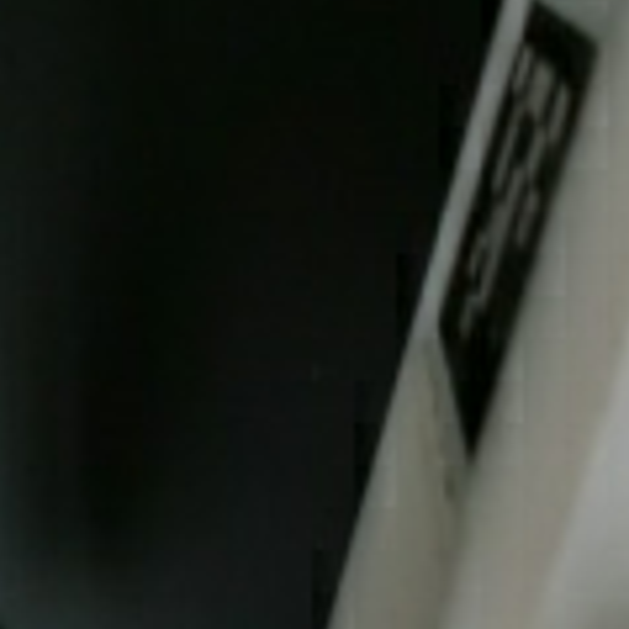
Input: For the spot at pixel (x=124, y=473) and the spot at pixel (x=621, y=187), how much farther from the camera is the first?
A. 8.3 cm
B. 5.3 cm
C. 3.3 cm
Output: C
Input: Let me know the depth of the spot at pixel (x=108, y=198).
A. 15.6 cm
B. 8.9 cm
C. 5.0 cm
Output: B
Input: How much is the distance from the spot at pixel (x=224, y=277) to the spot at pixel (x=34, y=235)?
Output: 2.0 cm
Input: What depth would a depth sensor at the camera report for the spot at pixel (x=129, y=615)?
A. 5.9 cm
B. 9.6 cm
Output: B
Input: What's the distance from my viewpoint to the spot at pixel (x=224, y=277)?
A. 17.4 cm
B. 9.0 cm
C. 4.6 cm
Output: B
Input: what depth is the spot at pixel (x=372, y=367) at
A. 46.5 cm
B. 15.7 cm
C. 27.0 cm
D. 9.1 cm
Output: D
